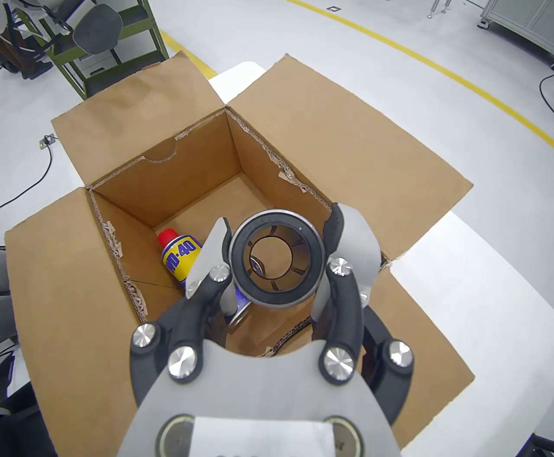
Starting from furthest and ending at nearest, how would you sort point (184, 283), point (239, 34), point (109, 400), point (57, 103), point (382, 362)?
point (239, 34)
point (57, 103)
point (184, 283)
point (109, 400)
point (382, 362)

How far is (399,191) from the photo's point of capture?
8.50 inches

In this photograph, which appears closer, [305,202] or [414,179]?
[414,179]

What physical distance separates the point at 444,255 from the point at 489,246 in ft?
0.327

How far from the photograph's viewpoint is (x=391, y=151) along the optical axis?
229 millimetres

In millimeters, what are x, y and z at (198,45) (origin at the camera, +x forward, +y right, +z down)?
(1790, -651, -1612)

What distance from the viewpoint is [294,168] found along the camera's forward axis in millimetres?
254

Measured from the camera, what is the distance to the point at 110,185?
0.927 ft

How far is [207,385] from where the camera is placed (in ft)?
0.168

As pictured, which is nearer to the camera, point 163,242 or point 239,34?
point 163,242

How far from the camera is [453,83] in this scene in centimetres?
154.6

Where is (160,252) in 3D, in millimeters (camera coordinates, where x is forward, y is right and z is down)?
(361, -194, 55)

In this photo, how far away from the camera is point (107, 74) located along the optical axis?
138.2 centimetres

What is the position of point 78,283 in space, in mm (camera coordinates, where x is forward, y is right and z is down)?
(210, -205, 66)

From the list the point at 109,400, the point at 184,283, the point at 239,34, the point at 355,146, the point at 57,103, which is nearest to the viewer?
the point at 109,400

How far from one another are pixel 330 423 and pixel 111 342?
0.229 meters

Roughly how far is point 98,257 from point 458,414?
53.6 cm

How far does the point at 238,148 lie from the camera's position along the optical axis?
0.370 meters

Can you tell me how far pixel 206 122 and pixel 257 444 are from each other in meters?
0.343

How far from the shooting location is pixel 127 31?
1092 mm

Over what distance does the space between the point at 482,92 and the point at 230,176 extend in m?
2.342

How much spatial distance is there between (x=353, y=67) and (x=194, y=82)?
6.243 ft

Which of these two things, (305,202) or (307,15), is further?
(307,15)
